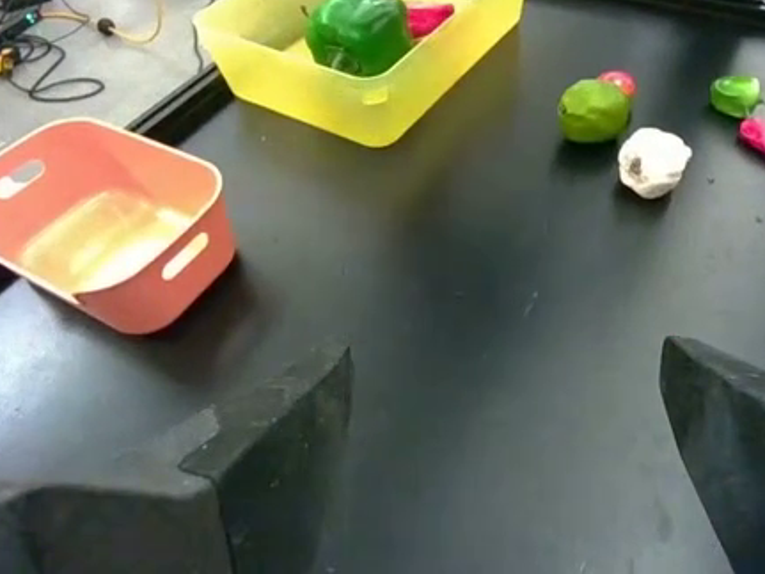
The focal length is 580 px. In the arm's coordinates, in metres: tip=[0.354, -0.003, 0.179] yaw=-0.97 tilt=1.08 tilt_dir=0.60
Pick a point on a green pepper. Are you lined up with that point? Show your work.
Green pepper: pixel (352, 27)
Spot straight below the gripper: below the image
Offset right in the image ~ -0.090 m
Offset up in the image ~ 0.362 m
Image right, in the arm's axes = (cos(yaw), sin(yaw)) = (cos(-0.97), sin(-0.97)) = (0.565, -0.825)
Image up, in the arm's axes = (-sin(yaw), cos(yaw)) = (0.825, 0.565)
Move = offset right * image right + offset up * image up = -0.090 * (0.565, -0.825) + 0.362 * (0.825, 0.565) = (0.248, 0.279) m
Target = tip + move = (0.354, -0.003) + (0.248, 0.279) = (0.602, 0.276) m
Length of the move = sqrt(0.248**2 + 0.279**2) = 0.373 m
Lined up (within 0.02 m)? 0.373 >= 0.02, so no
